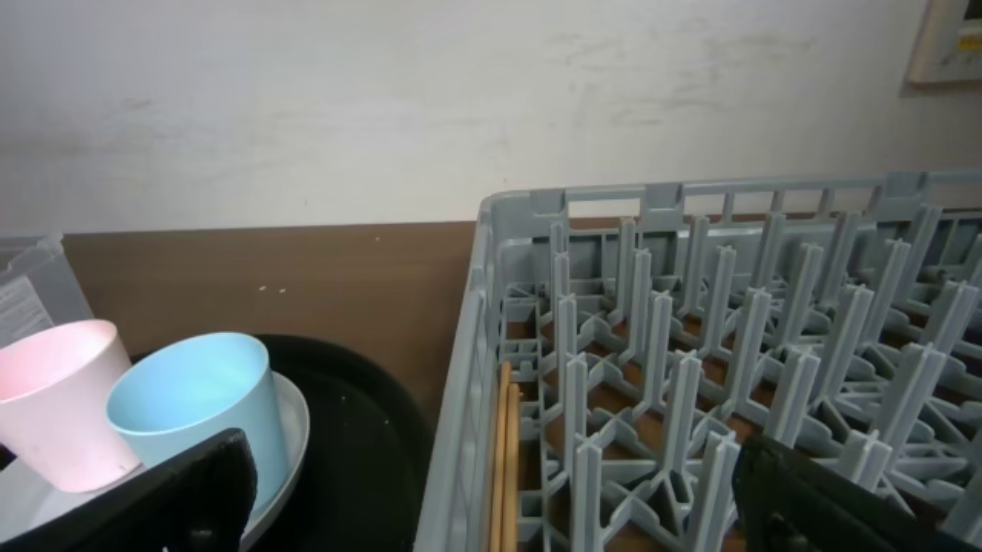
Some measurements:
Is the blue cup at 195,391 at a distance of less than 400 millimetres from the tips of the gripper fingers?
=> Yes
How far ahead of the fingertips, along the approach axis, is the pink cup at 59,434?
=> 136 millimetres
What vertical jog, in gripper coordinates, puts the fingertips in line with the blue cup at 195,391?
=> 110 millimetres down
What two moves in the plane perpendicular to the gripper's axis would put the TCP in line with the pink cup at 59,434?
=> 235 millimetres left, 121 millimetres down
